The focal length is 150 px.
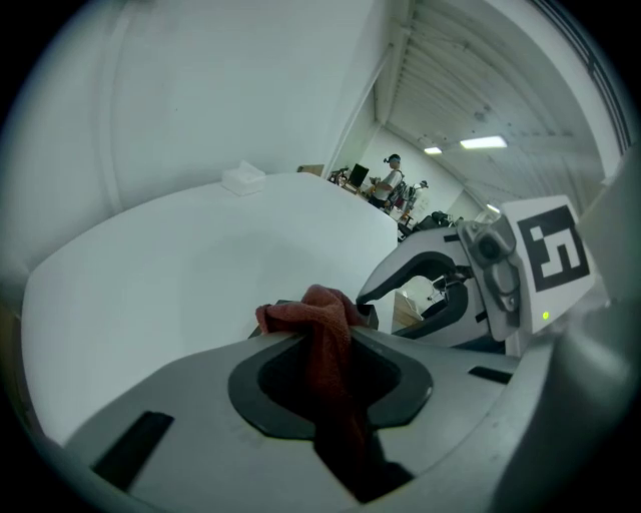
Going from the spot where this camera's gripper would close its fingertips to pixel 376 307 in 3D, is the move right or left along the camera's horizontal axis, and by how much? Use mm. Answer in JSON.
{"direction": "right", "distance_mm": 95}

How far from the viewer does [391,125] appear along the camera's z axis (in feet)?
11.589

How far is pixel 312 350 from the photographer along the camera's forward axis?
0.092 m

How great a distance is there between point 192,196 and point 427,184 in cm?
526.1

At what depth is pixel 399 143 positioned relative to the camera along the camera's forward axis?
3714 millimetres

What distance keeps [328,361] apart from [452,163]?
215.15 inches

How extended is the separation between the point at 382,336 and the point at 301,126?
1.061m

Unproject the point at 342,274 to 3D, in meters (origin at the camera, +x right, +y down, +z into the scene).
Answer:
(0.037, 0.044, 0.319)

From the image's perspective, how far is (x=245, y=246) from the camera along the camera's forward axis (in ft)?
0.892

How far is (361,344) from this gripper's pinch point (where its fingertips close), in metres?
0.033

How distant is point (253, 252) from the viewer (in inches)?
10.62

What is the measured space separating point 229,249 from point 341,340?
25.5 cm

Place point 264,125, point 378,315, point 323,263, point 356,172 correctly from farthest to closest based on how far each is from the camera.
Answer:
point 356,172 > point 264,125 > point 323,263 > point 378,315

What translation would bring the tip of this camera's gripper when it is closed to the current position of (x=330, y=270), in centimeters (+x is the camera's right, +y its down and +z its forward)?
(0.3, -1.9, 20.4)

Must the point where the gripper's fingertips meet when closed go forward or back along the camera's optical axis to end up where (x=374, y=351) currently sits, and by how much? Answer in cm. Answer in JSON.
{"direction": "back", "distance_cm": 4.2}

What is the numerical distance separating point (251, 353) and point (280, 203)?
1.428ft

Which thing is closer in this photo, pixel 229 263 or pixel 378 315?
pixel 229 263

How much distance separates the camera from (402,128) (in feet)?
11.084

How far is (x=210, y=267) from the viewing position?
0.705ft

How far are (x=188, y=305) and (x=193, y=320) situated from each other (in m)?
0.024

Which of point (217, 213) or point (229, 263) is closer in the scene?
point (229, 263)

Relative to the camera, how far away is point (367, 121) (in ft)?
9.376

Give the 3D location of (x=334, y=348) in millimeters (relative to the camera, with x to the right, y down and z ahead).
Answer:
(6, 61, 87)

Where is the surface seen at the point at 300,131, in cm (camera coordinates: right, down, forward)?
(-14.6, -74.6, 77.3)

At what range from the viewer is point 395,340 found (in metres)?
0.077

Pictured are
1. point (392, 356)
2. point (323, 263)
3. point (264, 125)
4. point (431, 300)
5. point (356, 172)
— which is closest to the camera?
point (392, 356)

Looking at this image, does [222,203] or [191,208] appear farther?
[222,203]
